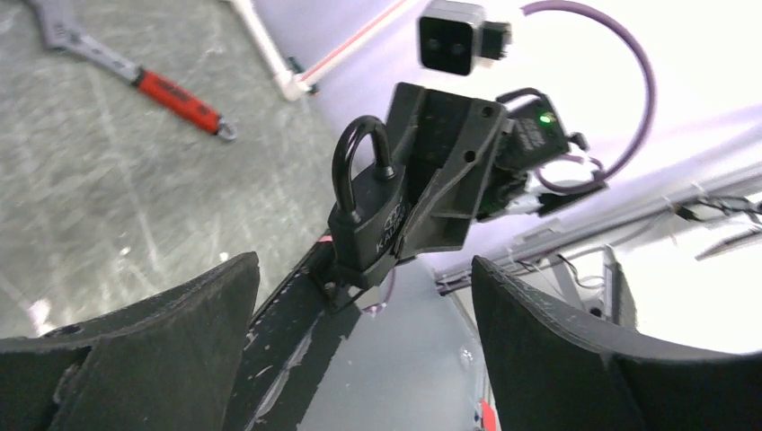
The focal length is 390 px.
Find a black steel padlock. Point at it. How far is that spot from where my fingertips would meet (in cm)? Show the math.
Where the fingertips would meet: at (364, 263), depth ≈ 14.9 cm
Black steel padlock: at (368, 213), depth ≈ 18.8 cm
Ahead = object depth - fingertip depth = 18.8 - 14.9 = 3.9 cm
Right of the fingertips ≈ 0.1 cm
Down from the fingertips ≈ -2.0 cm
Straight-line distance = √(ahead² + right² + down²) = √(3.9² + 0.1² + (-2.0)²) = 4.4 cm
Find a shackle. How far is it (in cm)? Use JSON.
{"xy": [366, 126], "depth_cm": 17.1}
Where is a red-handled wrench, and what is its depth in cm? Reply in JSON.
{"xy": [65, 36], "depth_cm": 37.2}
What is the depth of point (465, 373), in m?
0.851
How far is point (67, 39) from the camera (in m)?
0.374
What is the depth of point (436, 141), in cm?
27.2
